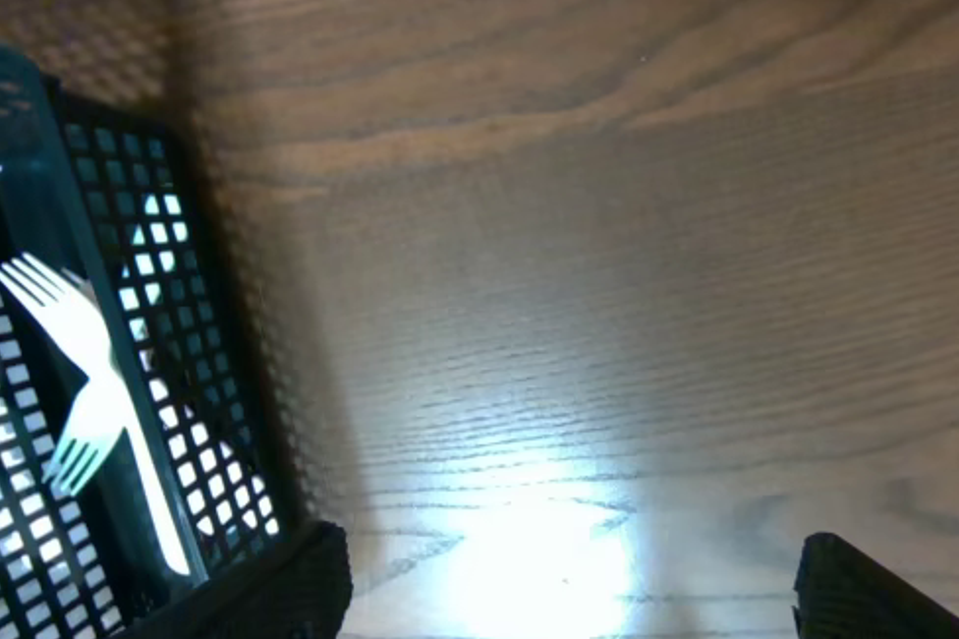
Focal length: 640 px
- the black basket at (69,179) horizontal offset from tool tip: Left: 17 cm
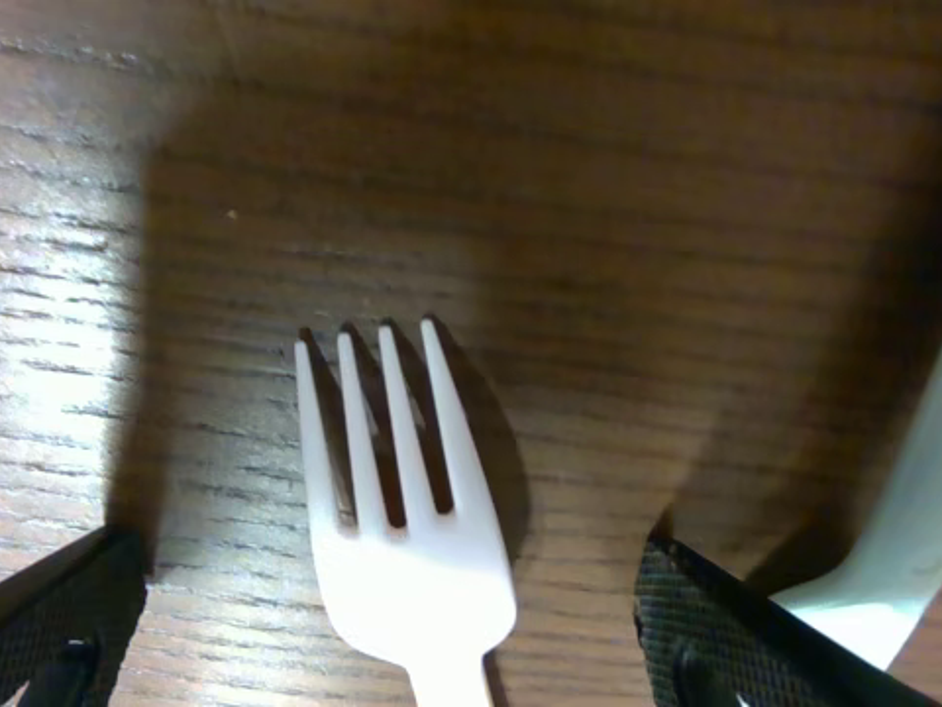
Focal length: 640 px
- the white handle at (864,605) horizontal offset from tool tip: Right: 6 cm
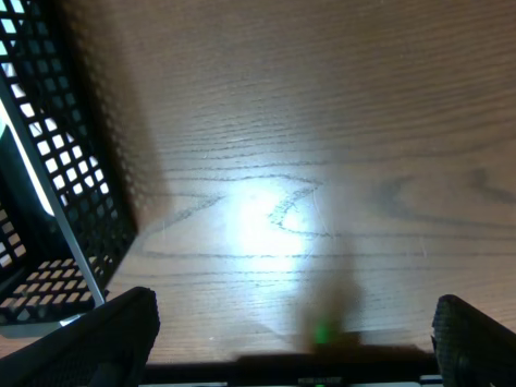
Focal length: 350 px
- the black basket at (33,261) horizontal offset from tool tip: Left: 25 cm
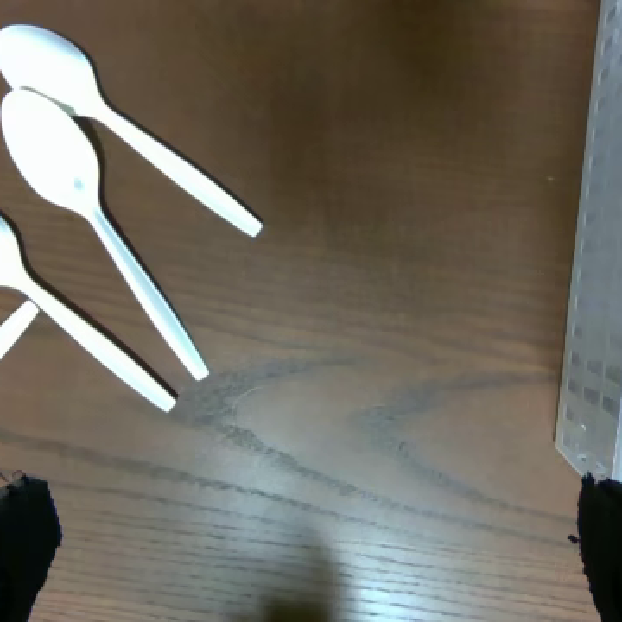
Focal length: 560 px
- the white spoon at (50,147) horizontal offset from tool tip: Left: 13 cm
